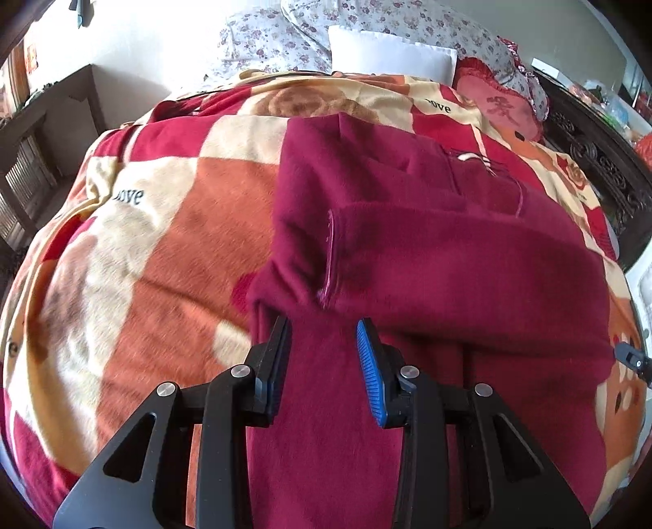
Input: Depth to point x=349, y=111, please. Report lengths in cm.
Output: Maybe 29.0 cm.
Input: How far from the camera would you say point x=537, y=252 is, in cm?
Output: Point x=537, y=252 sits about 15.7 cm away.
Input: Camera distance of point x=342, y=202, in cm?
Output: 17.1 cm from the camera.
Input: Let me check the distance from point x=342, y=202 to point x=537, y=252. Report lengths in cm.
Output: Looks like 17.6 cm.
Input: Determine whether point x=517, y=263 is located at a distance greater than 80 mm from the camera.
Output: Yes
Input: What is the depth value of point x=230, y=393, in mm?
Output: 66 mm or so.
